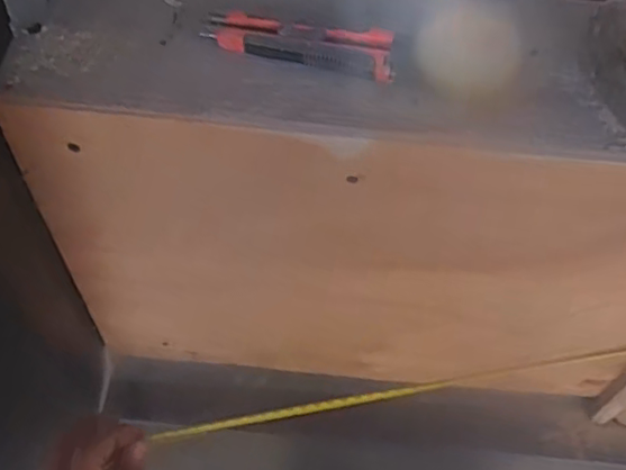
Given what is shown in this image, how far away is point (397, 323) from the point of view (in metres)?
0.625

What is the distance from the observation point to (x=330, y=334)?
25.11 inches

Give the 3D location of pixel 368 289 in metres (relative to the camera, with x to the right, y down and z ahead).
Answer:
(0.048, 0.047, 0.582)

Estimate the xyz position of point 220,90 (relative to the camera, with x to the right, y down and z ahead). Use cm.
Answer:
(-6.0, -9.4, 44.2)

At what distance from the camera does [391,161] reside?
1.471ft

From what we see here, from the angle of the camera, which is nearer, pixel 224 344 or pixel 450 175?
pixel 450 175

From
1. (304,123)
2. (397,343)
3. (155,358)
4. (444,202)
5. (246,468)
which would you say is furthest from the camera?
(246,468)

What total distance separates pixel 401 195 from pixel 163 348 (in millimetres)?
353

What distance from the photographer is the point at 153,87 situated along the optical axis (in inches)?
17.31

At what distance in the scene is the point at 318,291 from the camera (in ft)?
1.887

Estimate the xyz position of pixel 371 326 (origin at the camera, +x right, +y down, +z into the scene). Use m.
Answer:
(0.055, 0.086, 0.630)

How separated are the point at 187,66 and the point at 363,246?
18.8 cm

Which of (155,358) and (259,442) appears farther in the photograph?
(259,442)

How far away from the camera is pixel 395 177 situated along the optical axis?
1.500ft

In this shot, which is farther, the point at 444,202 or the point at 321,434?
the point at 321,434

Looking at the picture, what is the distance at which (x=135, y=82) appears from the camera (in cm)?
44.2

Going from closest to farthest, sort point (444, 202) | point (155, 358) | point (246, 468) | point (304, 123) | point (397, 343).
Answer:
1. point (304, 123)
2. point (444, 202)
3. point (397, 343)
4. point (155, 358)
5. point (246, 468)

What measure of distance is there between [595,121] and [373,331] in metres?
0.288

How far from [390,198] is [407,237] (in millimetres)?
55

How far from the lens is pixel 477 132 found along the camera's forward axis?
17.38 inches

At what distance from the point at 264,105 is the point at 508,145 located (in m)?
0.162

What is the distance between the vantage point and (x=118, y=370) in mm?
749

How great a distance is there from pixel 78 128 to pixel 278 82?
5.24 inches
